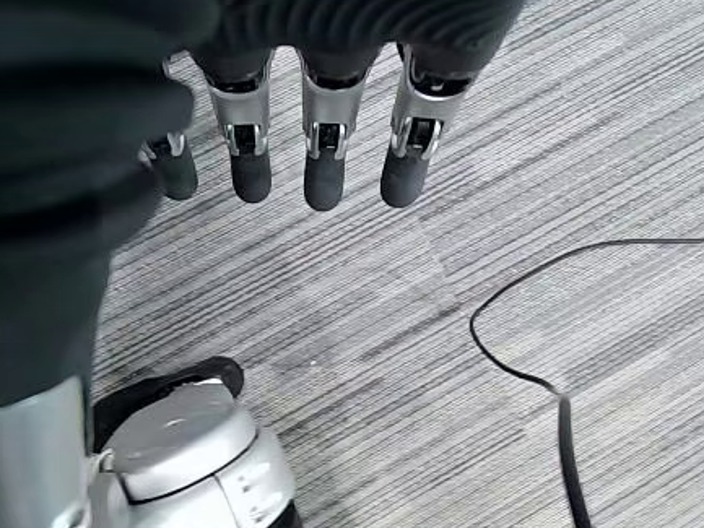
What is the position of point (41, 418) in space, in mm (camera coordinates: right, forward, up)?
(-41, 62, -20)

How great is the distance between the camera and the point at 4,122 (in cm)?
4.4

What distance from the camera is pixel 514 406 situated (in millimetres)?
602

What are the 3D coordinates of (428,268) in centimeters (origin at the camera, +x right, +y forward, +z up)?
(8.4, 59.3, -0.7)

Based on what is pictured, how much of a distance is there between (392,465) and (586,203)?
0.37m

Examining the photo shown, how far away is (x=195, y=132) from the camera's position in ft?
1.77

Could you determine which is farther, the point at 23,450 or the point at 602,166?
the point at 602,166

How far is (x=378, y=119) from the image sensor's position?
1.939 feet

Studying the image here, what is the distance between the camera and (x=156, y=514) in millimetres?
213

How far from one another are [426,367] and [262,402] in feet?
0.62

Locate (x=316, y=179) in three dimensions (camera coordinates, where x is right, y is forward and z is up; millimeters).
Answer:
(-15, 206, 33)

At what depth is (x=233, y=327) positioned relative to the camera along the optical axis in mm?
538

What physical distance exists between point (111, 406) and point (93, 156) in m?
0.50

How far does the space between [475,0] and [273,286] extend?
0.48 metres

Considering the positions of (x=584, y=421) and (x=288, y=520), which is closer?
(x=288, y=520)

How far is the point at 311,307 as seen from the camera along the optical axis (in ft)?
1.84

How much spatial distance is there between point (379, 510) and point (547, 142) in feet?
1.51

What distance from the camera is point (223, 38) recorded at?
0.287 feet

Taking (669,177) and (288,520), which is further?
(669,177)

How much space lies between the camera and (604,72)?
2.133ft

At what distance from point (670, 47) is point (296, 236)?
487mm

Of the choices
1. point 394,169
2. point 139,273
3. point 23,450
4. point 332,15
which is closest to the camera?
point 23,450

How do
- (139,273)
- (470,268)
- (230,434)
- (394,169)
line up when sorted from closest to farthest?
(394,169) → (230,434) → (139,273) → (470,268)
